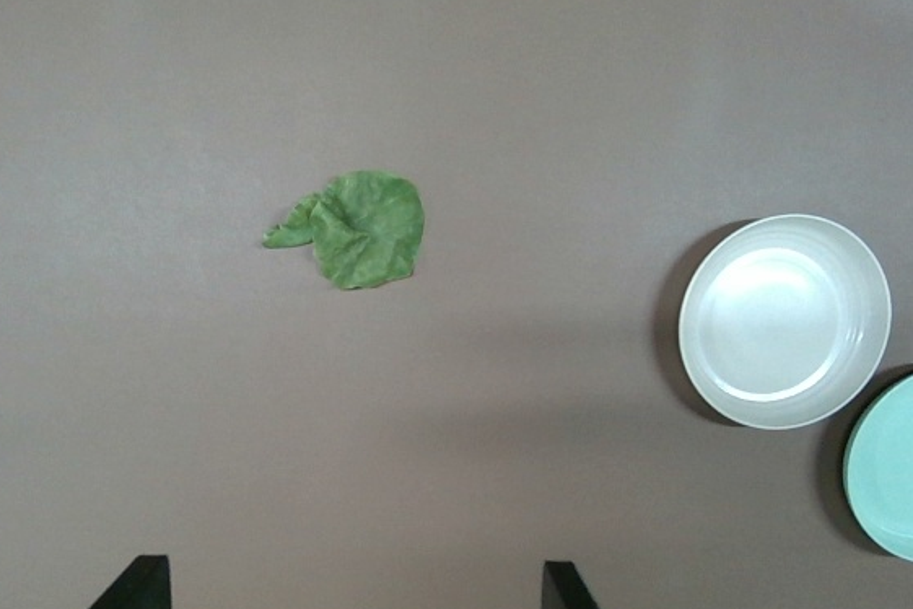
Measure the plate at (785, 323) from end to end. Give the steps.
True span ≈ 19.8 cm
Edge pixels: (706, 400), (863, 242)
Apparent span = √((863 − 706)² + (400 − 242)²) = 223 px
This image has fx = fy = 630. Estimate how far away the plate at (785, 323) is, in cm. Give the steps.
Depth = focal length × true span / apparent span = 630 × 19.8 / 223 = 55.9 cm
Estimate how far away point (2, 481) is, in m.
0.595
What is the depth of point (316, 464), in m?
0.603
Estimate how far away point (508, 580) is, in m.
0.624
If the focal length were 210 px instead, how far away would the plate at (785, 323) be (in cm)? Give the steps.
Depth = focal length × true span / apparent span = 210 × 19.8 / 223 = 18.6 cm
